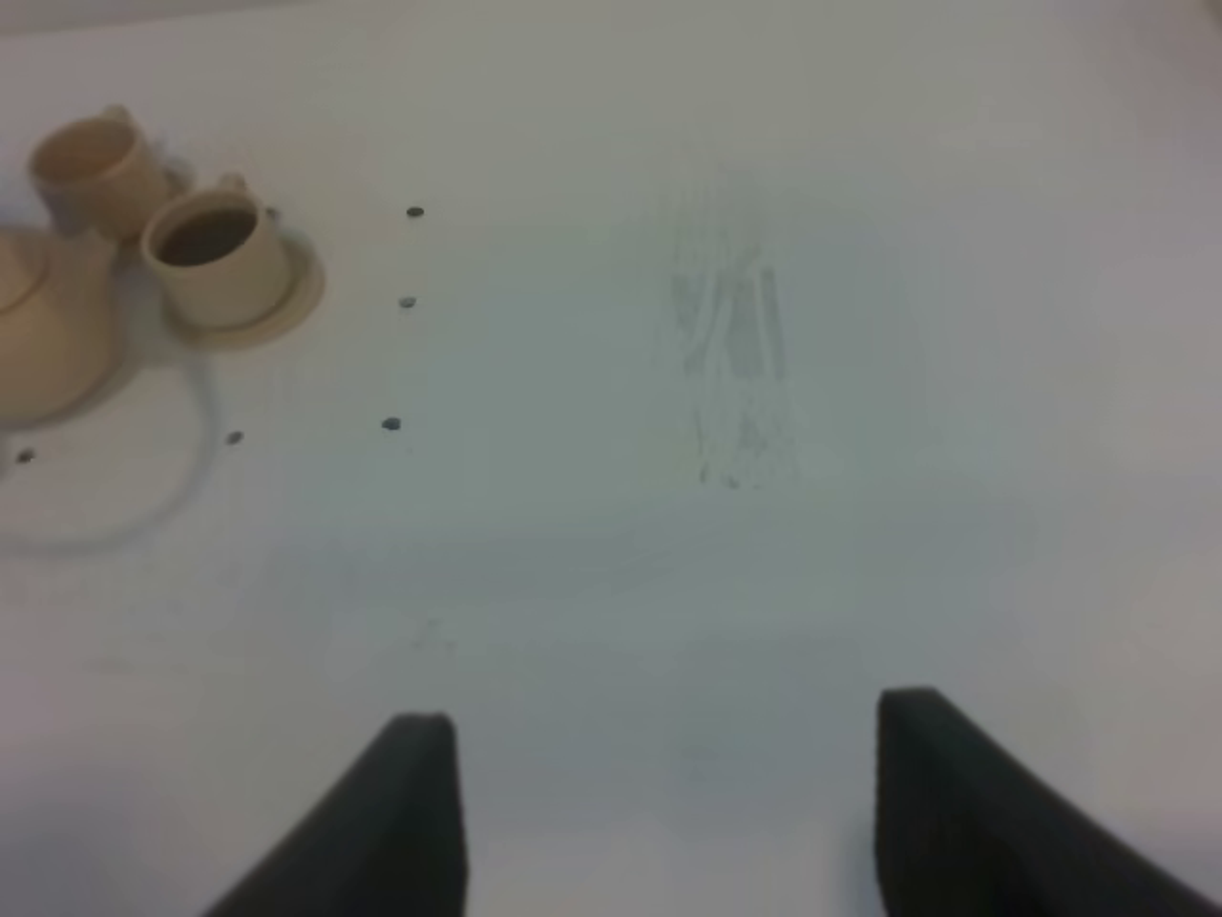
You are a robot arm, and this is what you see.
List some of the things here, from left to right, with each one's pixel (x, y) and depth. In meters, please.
1. beige teapot: [60, 327]; 0.485 m
2. beige cup: [102, 172]; 0.578 m
3. beige cup: [222, 262]; 0.503 m
4. beige saucer: [306, 289]; 0.547 m

